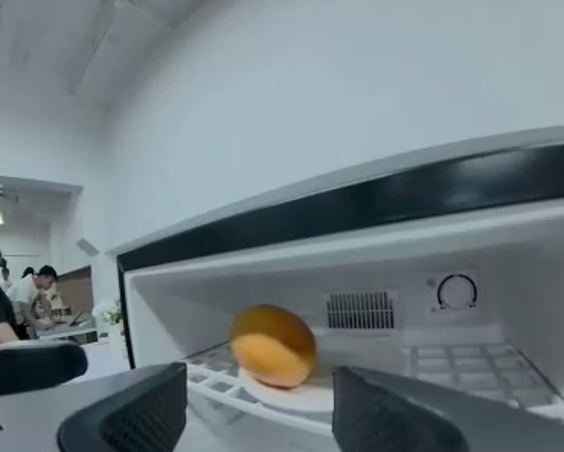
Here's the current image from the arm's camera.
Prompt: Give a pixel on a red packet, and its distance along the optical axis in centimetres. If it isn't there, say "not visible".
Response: not visible

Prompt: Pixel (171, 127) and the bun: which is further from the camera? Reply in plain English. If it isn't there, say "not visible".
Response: From the camera's viewpoint, the farther of pixel (171, 127) and the bun is pixel (171, 127).

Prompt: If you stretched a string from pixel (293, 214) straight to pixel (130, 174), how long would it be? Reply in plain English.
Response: From pixel (293, 214) to pixel (130, 174) it is 194.1 centimetres.

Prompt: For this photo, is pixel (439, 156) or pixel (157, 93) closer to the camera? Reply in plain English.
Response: From the camera's viewpoint, the closer of pixel (439, 156) and pixel (157, 93) is pixel (439, 156).

